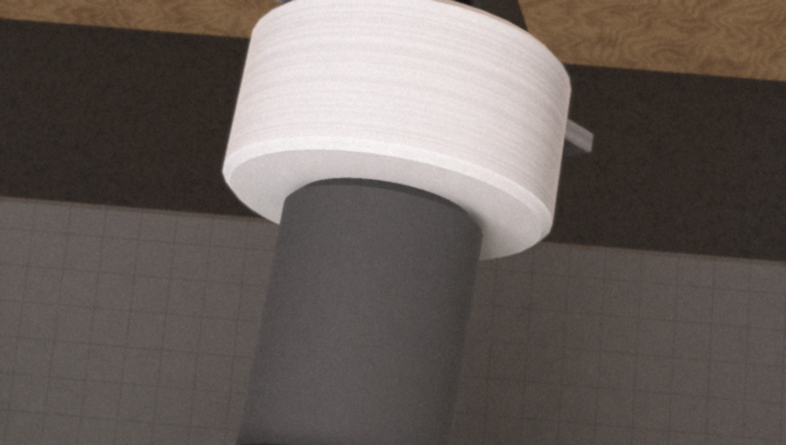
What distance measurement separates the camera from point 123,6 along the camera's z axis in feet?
4.106

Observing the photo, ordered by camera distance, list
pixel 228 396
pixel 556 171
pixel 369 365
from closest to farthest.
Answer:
pixel 369 365 → pixel 556 171 → pixel 228 396

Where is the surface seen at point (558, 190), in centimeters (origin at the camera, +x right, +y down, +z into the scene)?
(15.3, -3.0, 128.4)

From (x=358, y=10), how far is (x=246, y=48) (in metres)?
1.016

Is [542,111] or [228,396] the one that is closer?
[542,111]

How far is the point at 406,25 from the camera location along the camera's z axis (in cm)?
30.7

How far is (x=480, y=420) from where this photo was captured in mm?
453

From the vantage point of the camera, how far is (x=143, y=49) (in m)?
1.312

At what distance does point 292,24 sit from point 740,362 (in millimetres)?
214

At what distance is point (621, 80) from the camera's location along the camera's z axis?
1301mm

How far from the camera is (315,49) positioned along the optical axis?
31.1cm

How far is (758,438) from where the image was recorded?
45.1cm

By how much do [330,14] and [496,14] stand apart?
0.054 m

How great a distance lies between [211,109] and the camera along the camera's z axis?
1.301m

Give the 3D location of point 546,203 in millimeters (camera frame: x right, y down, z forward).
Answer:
(35, -4, 322)

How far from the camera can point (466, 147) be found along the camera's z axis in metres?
0.303

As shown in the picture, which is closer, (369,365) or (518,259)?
(369,365)

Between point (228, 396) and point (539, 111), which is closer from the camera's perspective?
point (539, 111)

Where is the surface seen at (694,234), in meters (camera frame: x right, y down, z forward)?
(0.277, 0.011, 1.275)

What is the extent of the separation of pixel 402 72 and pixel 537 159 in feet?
0.125

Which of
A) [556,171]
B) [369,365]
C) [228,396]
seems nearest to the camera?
[369,365]

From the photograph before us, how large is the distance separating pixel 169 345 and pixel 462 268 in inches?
6.64

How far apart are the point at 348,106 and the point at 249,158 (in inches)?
1.14
